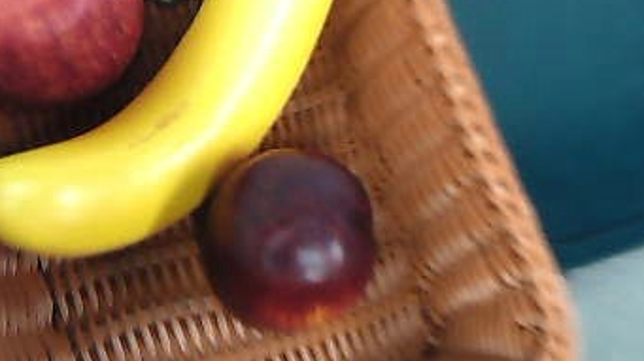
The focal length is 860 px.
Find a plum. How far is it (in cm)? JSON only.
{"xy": [289, 240], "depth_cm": 27.3}
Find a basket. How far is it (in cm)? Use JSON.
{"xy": [454, 341], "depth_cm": 32.5}
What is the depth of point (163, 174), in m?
0.287
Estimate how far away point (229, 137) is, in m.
0.298
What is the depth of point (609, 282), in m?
0.369
